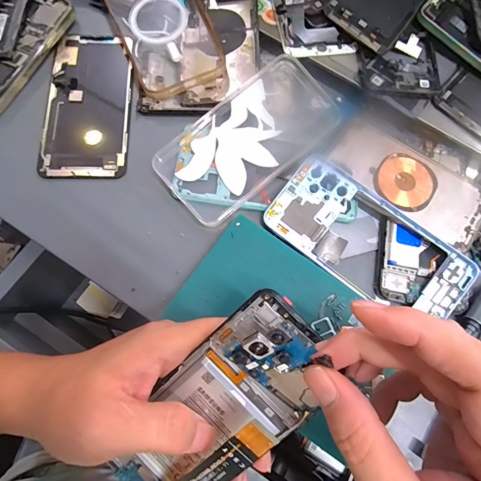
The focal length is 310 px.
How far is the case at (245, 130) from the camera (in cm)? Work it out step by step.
Edges: (176, 199), (320, 84)
True size ≈ 16.1 cm
Size in the image = √((320 - 176)² + (199 - 84)²) = 184 px
Distance = focal length × true size / size in the image = 310 × 16.1 / 184 = 27.1 cm
